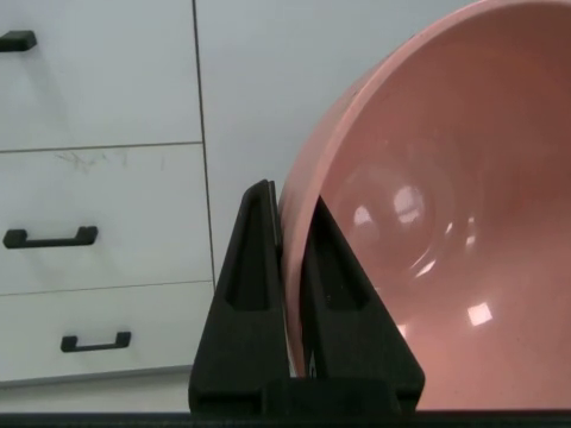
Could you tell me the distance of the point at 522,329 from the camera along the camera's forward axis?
172mm

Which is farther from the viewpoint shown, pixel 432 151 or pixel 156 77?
pixel 156 77

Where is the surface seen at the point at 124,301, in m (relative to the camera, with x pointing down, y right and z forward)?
(0.124, -0.227, 0.539)

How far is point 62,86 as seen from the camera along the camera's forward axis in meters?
0.354

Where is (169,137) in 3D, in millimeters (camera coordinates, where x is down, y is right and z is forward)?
(-79, -120, 401)

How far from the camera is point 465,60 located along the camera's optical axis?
0.458 ft

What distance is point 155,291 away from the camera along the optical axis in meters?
0.538

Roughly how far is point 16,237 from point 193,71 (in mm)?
284

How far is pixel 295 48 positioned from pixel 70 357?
1.863 ft

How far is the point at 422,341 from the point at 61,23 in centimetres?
36.1

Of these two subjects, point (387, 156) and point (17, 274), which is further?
point (17, 274)

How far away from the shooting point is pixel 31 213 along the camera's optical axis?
1.414 ft

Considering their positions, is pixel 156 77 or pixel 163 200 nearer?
pixel 156 77

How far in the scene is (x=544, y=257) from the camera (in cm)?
17.5

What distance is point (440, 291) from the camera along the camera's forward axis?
18.4cm

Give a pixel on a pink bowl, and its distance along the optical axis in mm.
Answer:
(470,214), 182 mm

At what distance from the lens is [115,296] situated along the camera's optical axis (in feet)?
1.745

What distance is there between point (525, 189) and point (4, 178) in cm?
46.1
